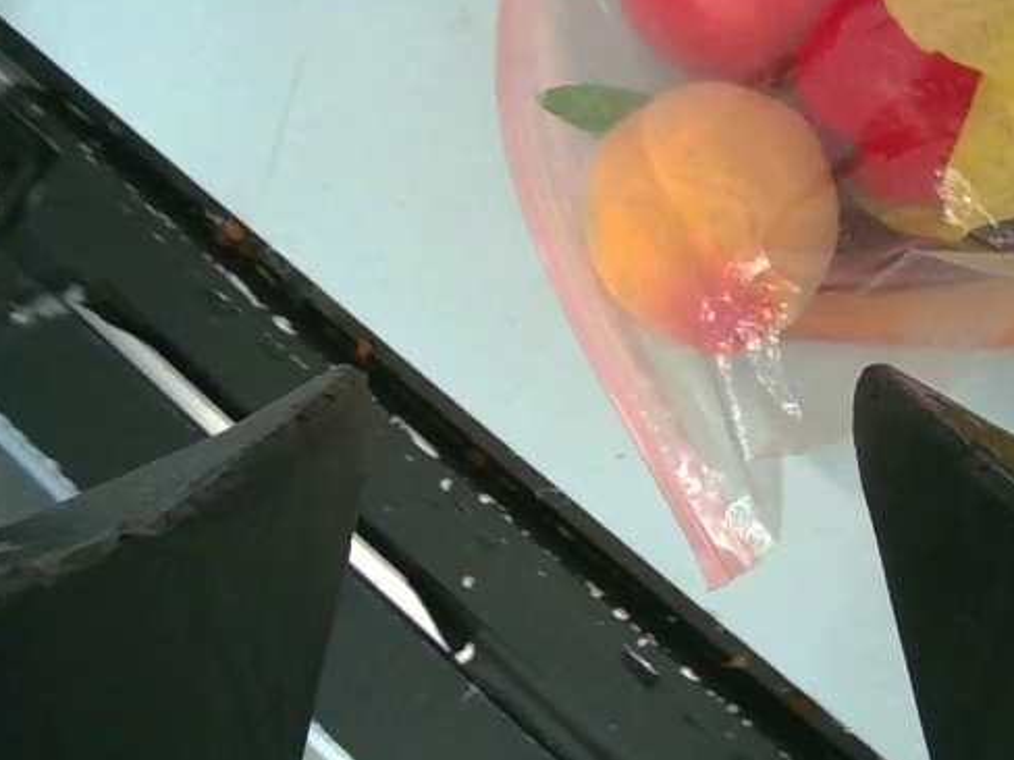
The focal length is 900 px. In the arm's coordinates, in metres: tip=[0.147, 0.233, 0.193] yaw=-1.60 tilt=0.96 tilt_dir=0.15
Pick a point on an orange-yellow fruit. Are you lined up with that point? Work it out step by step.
Orange-yellow fruit: at (711, 194)
Going straight down, the gripper lands at: (746, 353)
Gap right in the image ≈ 0.003 m
Gap up in the image ≈ 0.046 m
Image right, in the arm's axes = (cos(yaw), sin(yaw)) = (cos(-1.60), sin(-1.60)) = (-0.029, -1.000)
Image up, in the arm's axes = (-sin(yaw), cos(yaw)) = (1.000, -0.029)
Move = gap right × image right + gap up × image up = 0.003 × (-0.029, -1.000) + 0.046 × (1.000, -0.029) = (0.046, -0.004) m
Target = tip + move = (0.147, 0.233) + (0.046, -0.004) = (0.193, 0.229) m
Distance to move = √(0.046² + (-0.004)²) = 0.046 m
Lined up (within 0.02 m)? 0.046 ≥ 0.02, so no
